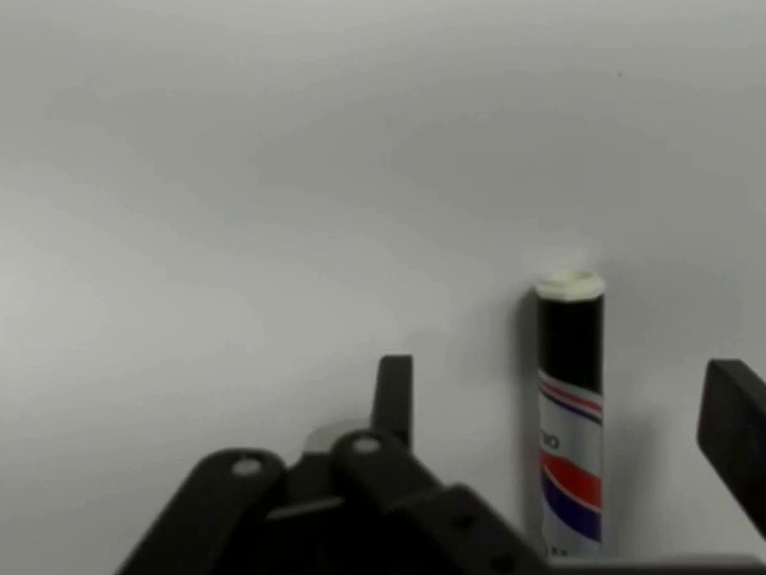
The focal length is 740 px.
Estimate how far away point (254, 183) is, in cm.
17.4
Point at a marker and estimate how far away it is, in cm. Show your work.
Location: (570, 288)
Endpoints: (540, 413), (602, 413)
Span in pixels = 602 − 540 = 62 px
Actual span ≈ 1.5 cm
Distance from the camera = focal length × actual span ÷ span in pixels = 740 × 1.5 ÷ 62 = 17.9 cm
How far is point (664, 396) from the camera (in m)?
0.19
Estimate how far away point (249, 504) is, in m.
0.10
